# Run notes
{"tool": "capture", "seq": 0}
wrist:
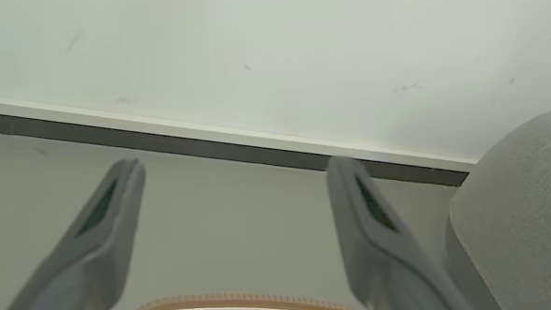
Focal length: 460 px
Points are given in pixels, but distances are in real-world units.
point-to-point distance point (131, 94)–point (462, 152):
66.1 cm
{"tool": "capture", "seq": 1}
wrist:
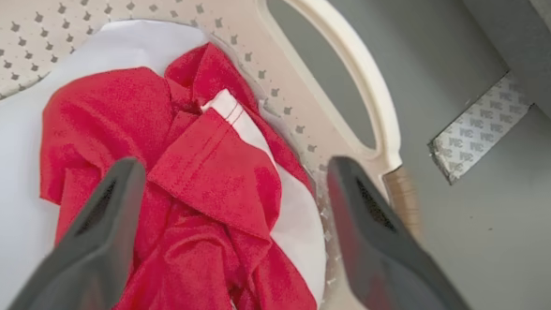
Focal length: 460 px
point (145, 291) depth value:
21.9 cm
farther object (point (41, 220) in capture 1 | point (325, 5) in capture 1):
Point (41, 220) in capture 1
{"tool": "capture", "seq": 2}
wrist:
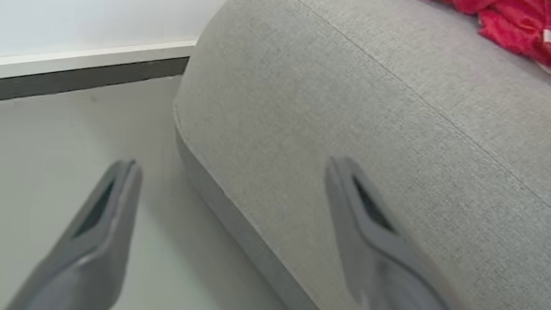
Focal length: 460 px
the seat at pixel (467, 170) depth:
36.4 cm
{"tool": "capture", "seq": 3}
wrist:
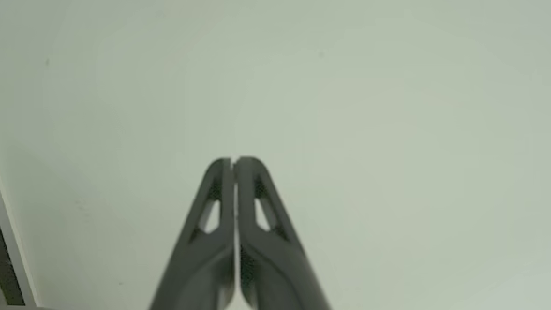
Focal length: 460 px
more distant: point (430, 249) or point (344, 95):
Point (430, 249)
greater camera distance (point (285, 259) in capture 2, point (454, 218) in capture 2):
Point (285, 259) in capture 2
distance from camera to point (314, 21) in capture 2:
43.0 cm
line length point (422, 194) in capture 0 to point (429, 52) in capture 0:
30.5 cm
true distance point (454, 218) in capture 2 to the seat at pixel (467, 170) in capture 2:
3.7 cm
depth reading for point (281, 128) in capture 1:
26.8 cm
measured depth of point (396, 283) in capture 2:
7.6 cm
